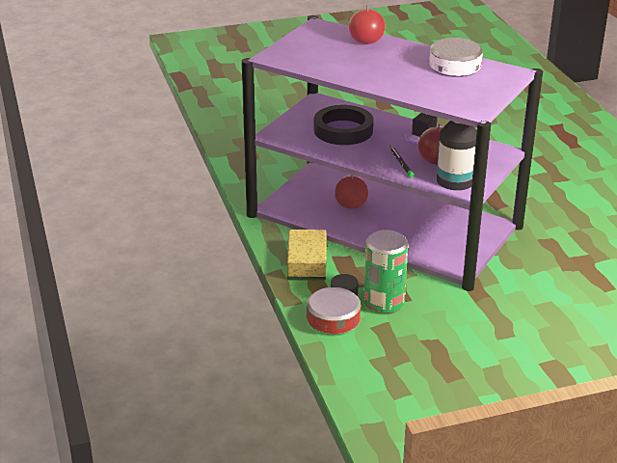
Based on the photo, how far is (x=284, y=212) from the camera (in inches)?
80.35

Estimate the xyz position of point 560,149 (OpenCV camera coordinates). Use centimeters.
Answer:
(50.3, -16.4, 225.7)

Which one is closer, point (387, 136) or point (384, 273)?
point (384, 273)

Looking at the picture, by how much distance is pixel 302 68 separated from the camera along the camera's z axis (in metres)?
1.857

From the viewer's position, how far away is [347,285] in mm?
1829

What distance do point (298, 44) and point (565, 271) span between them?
59.4 centimetres

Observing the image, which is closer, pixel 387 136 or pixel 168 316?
pixel 387 136

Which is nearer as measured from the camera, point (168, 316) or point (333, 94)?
point (333, 94)

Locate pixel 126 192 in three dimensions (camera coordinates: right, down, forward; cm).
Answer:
(-60.1, -12.9, 374.6)

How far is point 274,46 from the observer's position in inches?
75.95

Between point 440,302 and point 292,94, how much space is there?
0.786 metres

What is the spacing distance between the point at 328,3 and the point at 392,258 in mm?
3520

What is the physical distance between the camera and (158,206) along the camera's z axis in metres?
3.672

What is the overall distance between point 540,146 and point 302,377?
3.348ft

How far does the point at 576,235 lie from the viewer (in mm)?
1998

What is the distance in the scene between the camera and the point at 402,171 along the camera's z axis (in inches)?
73.76

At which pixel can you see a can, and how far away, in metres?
(455, 57), 1.813 metres

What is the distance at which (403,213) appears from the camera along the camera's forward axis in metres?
2.039

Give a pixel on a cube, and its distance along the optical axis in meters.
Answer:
[423,123], 1.952 meters
